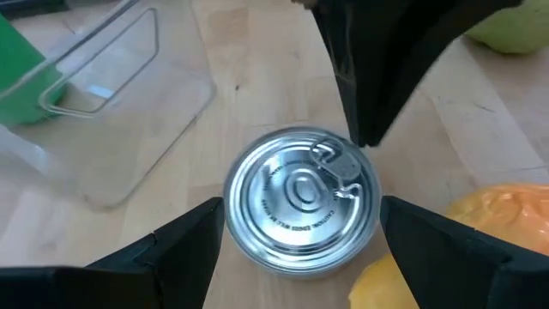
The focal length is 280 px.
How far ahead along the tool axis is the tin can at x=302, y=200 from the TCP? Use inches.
1.3 inches

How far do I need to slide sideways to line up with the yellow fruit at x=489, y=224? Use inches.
3.1 inches to the right

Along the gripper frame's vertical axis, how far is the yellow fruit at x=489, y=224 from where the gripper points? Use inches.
0.4 inches down

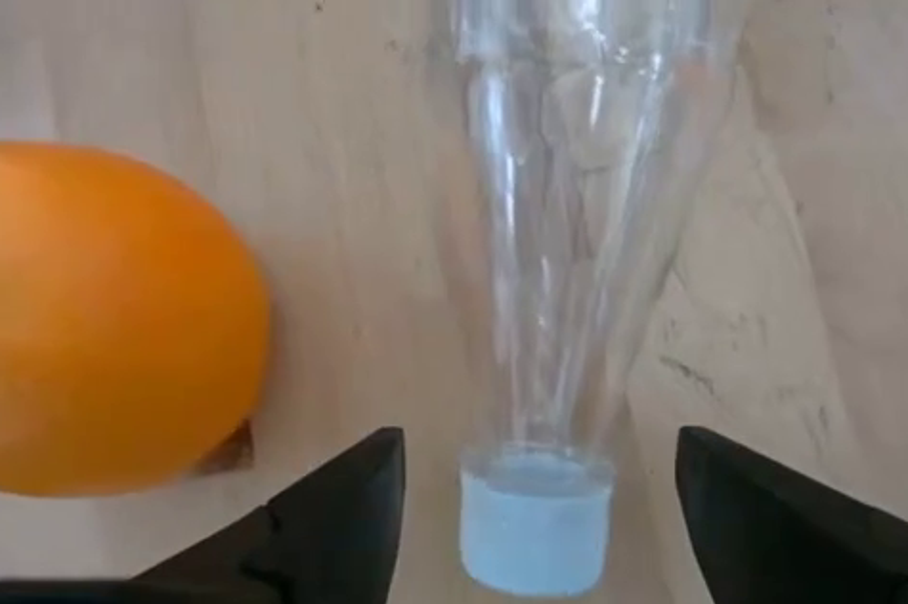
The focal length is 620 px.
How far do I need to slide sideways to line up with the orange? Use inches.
3.2 inches to the left

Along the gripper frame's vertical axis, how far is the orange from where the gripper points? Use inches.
1.0 inches up

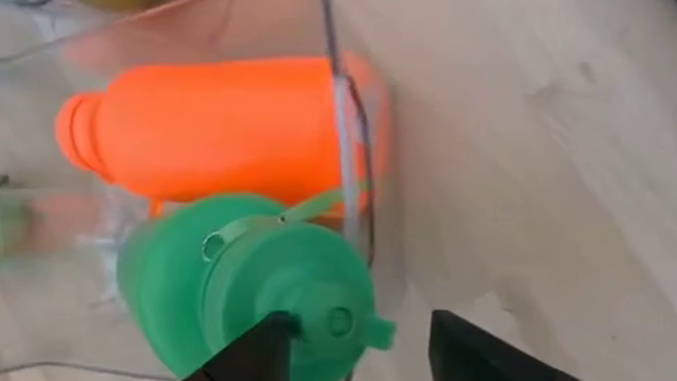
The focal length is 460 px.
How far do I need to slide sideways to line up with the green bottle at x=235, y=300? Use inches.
1.2 inches to the left

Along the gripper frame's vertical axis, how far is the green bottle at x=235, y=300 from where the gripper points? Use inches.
0.2 inches up

